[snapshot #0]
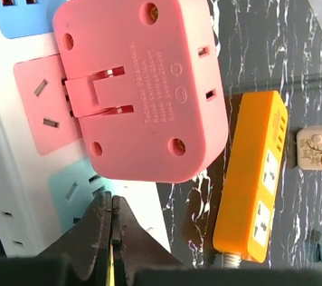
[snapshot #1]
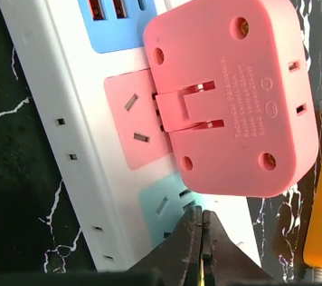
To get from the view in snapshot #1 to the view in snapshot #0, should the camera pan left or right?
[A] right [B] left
A
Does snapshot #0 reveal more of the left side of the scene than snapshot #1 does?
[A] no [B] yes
A
